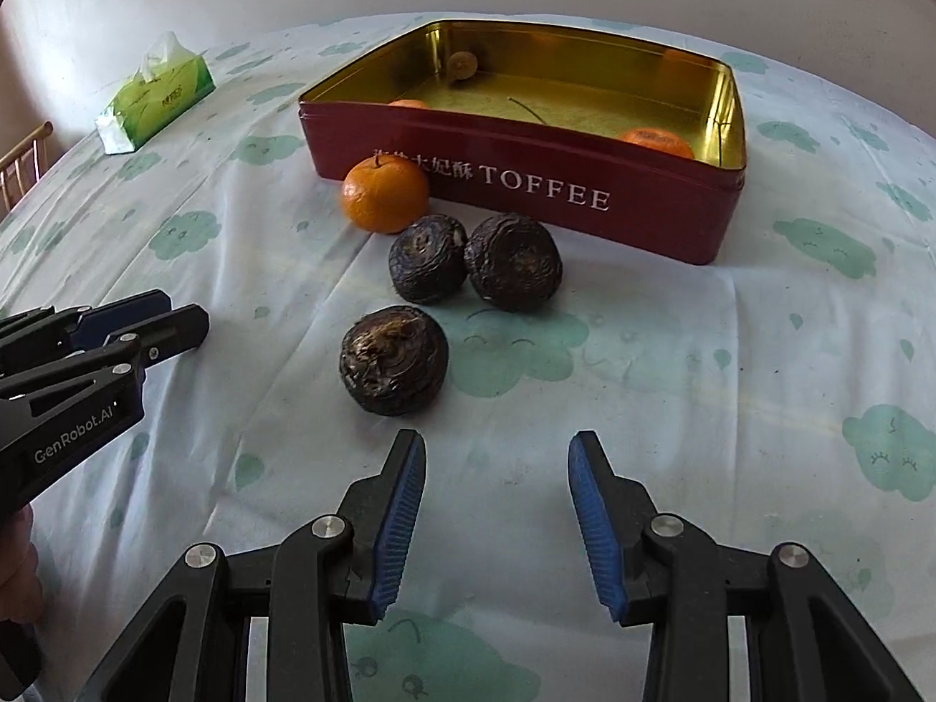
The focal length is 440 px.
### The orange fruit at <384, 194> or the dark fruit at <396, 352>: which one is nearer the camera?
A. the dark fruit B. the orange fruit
A. the dark fruit

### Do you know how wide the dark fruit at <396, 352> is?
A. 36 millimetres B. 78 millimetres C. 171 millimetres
A. 36 millimetres

